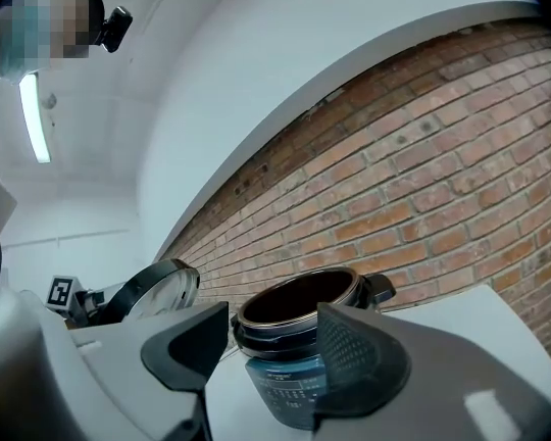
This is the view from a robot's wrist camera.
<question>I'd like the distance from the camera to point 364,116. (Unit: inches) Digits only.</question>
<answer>15.0</answer>
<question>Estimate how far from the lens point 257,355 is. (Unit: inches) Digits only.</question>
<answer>6.0</answer>
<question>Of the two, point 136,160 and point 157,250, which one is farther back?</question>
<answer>point 136,160</answer>
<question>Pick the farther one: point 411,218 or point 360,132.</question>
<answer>point 360,132</answer>
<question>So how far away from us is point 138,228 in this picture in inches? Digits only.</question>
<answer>80.6</answer>
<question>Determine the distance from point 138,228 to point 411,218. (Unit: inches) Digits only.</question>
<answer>124.2</answer>
